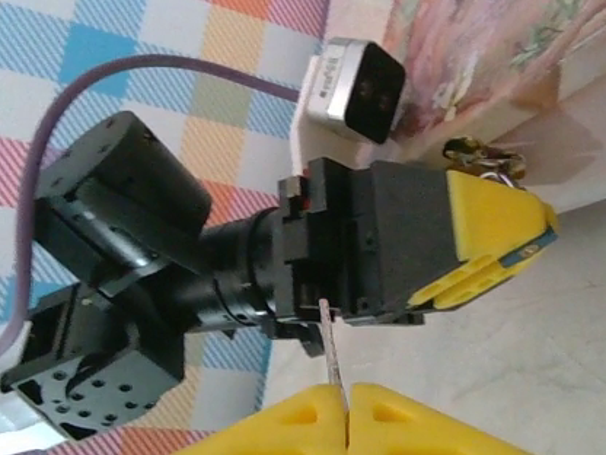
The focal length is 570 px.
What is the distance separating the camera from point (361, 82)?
0.25m

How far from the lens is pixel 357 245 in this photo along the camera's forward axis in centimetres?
23.5

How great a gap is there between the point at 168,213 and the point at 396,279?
0.11 meters

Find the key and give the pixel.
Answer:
(332, 352)

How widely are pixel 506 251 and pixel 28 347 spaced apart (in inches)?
9.56

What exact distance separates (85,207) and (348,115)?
0.12 meters

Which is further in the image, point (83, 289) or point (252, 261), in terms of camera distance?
point (83, 289)

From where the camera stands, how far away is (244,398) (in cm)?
84.2

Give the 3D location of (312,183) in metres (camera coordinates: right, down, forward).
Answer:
(0.004, -0.018, 0.236)

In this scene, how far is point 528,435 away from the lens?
319 mm

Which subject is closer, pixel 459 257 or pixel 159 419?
pixel 459 257

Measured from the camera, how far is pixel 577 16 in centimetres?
17.4

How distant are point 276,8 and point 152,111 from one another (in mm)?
255

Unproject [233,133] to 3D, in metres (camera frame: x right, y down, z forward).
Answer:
(-0.101, -0.139, 0.849)

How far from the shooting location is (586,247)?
0.990 feet

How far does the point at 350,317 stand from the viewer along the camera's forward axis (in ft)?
0.77

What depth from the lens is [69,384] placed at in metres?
0.29

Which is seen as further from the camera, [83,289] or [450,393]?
[450,393]

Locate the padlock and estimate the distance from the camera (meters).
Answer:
[528, 245], 0.213 meters
